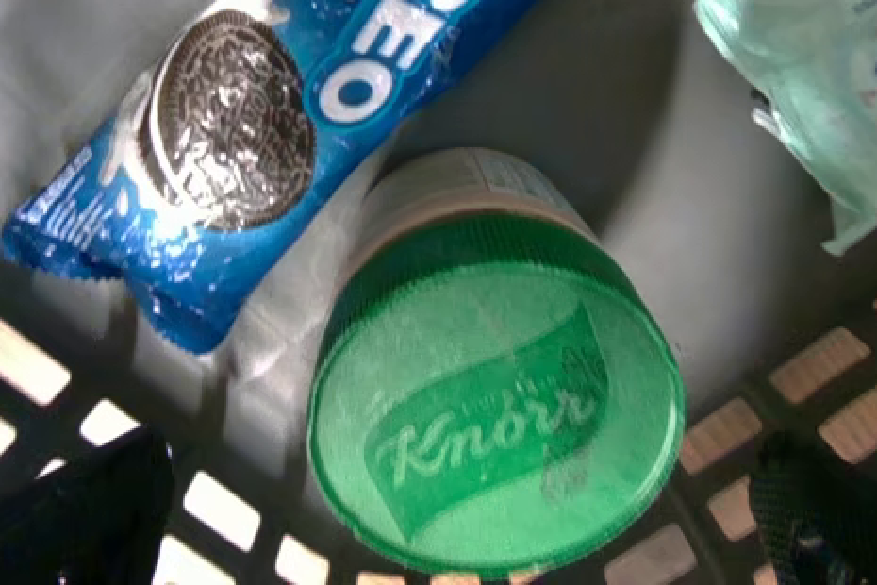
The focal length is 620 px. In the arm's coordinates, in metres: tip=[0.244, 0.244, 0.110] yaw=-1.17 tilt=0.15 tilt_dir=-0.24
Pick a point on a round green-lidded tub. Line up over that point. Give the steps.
Round green-lidded tub: pixel (496, 402)
Going straight down, the gripper lands at: (446, 426)
Gap right in the image ≈ 0.008 m
Gap up in the image ≈ 0.004 m
Image right, in the arm's axes = (cos(yaw), sin(yaw)) = (cos(-1.17), sin(-1.17)) = (0.390, -0.921)
Image up, in the arm's axes = (-sin(yaw), cos(yaw)) = (0.921, 0.390)
Move = gap right × image right + gap up × image up = 0.008 × (0.390, -0.921) + 0.004 × (0.921, 0.390) = (0.007, -0.006) m
New position = tip + move = (0.244, 0.244) + (0.007, -0.006) = (0.251, 0.238) m
Length of the move = √(0.007² + (-0.006)²) = 0.009 m
Lined up before the move (within 0.02 m)? 0.009 < 0.02, so yes
